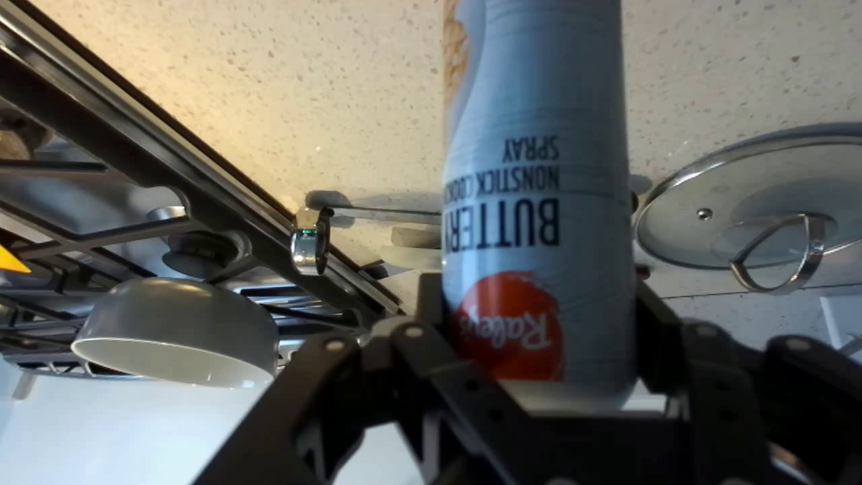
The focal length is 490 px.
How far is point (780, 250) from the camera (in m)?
0.350
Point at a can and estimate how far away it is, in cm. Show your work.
Pixel: (537, 197)
Opposite edges: (444, 207), (630, 203)
Size in pixels = sqrt((630 - 444)**2 + (207 - 203)**2) = 186 px
Actual size ~ 5.1 cm
Depth = focal length * actual size / size in pixels = 490 * 5.1 / 186 = 13.4 cm
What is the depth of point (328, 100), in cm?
29.0
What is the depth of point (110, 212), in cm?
36.0
